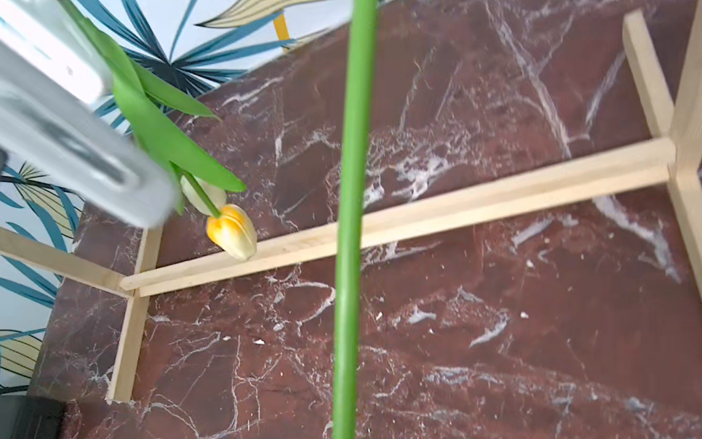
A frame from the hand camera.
**Question:** Ranking the point at (x=701, y=32) and the point at (x=287, y=148) by distance from the camera, which comes out farther?
Options: the point at (x=287, y=148) | the point at (x=701, y=32)
**Answer:** the point at (x=287, y=148)

**Question:** Ranking the point at (x=268, y=0) and the point at (x=519, y=78) by distance from the camera, which comes out farther?
Options: the point at (x=268, y=0) | the point at (x=519, y=78)
**Answer:** the point at (x=268, y=0)

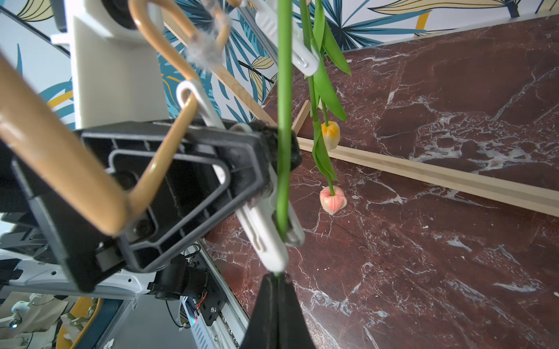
**Question:** Ranking the point at (x=310, y=306) and the point at (x=214, y=136) by distance from the camera, which comes out farther?
Options: the point at (x=214, y=136) | the point at (x=310, y=306)
**Answer:** the point at (x=310, y=306)

**Question:** Ranking the white clip at (x=263, y=223) and the point at (x=496, y=336) by distance from the camera, which comes out farther?
Options: the point at (x=496, y=336) | the white clip at (x=263, y=223)
**Answer:** the point at (x=496, y=336)

